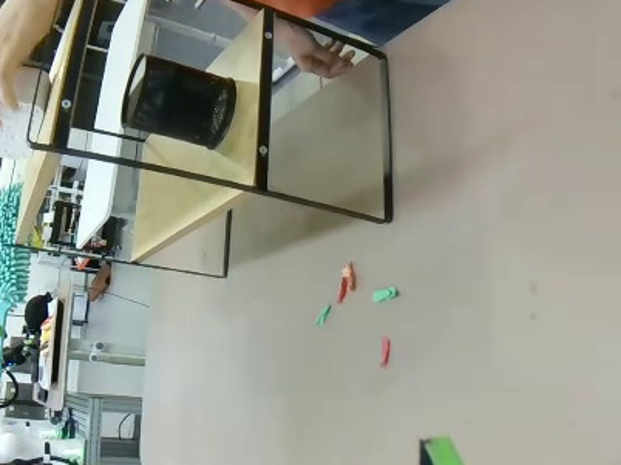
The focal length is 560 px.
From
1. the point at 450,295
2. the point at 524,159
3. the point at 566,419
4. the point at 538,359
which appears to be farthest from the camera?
the point at 450,295

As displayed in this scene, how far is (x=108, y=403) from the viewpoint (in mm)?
2436

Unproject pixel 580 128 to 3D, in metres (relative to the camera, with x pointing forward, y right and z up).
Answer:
(0.401, 0.212, 0.085)

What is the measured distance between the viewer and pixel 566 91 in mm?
416

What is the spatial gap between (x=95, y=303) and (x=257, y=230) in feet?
14.864

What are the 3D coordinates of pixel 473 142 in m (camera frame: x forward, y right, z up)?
(0.498, 0.151, 0.084)

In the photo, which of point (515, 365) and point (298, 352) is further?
point (298, 352)

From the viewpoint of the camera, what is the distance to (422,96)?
56.9 cm

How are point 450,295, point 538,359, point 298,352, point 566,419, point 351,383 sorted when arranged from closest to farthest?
point 566,419 → point 538,359 → point 450,295 → point 351,383 → point 298,352

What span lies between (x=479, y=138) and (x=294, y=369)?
1.188 feet

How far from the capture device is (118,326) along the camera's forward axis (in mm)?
4255

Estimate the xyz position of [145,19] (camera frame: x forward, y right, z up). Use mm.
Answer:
(2044, -630, 862)

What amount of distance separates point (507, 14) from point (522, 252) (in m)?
0.227

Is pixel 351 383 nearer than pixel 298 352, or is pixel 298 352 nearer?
pixel 351 383

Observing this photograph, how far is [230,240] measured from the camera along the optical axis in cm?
90.3

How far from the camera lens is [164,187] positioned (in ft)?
2.378

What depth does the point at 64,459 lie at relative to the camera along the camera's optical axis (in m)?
2.186

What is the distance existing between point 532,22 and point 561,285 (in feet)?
0.772

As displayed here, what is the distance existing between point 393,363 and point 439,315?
0.244 feet

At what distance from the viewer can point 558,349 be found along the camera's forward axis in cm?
38.6

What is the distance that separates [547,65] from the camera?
0.434 m

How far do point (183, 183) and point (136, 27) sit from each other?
161.4cm

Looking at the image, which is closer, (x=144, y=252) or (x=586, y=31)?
(x=586, y=31)
